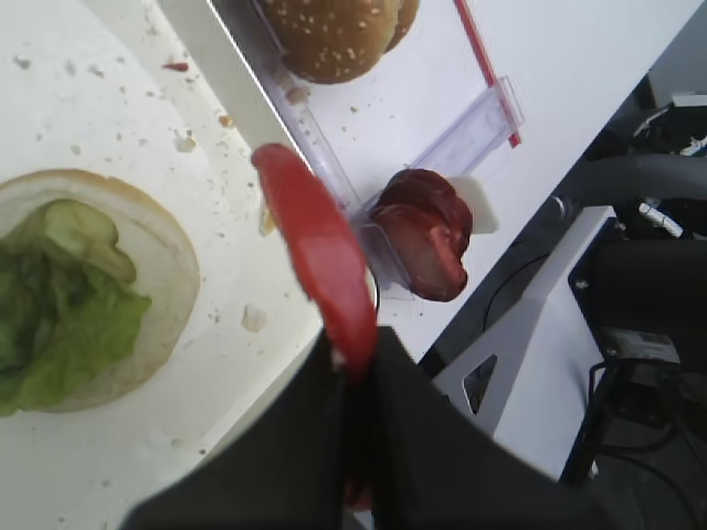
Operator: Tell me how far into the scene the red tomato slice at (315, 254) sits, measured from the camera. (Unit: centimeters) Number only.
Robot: 9.4
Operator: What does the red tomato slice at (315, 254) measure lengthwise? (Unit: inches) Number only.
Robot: 1.8
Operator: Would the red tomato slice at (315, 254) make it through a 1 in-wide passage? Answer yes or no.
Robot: Yes.
